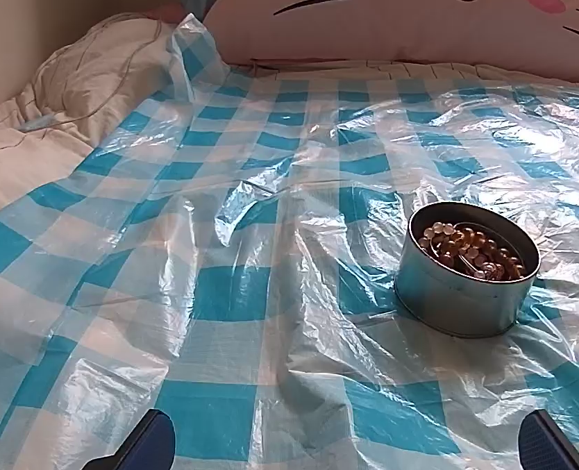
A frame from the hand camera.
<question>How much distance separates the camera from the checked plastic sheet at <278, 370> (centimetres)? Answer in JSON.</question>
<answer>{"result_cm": 24.1}</answer>
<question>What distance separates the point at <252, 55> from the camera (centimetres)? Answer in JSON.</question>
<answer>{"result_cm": 89.1}</answer>
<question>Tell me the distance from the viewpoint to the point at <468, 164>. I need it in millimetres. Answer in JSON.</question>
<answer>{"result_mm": 475}</answer>
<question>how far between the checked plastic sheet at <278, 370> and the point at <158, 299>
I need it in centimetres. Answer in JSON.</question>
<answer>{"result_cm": 10.3}</answer>
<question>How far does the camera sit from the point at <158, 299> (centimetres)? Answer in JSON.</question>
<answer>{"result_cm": 28.8}</answer>
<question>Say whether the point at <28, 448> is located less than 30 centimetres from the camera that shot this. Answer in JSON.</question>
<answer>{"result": true}</answer>
